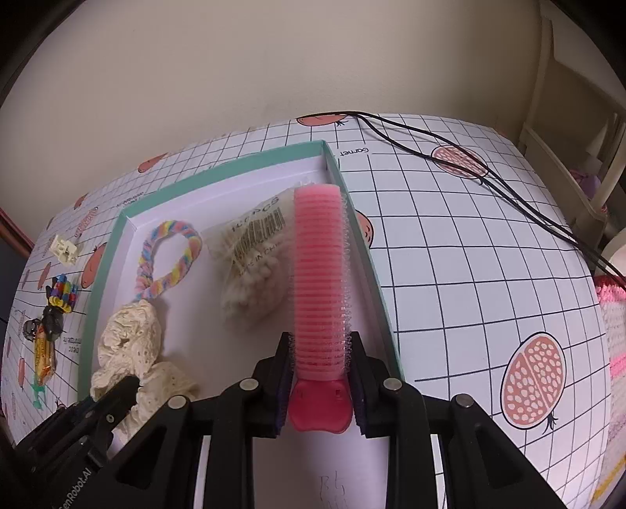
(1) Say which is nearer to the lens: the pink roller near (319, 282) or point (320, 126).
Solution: The pink roller near (319, 282) is closer.
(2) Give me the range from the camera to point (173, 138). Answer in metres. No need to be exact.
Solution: Depth: 0.33 metres.
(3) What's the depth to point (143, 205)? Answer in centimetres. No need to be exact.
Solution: Its depth is about 20 centimetres.
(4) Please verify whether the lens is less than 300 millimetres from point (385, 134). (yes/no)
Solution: yes
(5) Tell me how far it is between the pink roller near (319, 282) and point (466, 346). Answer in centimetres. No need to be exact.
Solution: It's about 10 centimetres.
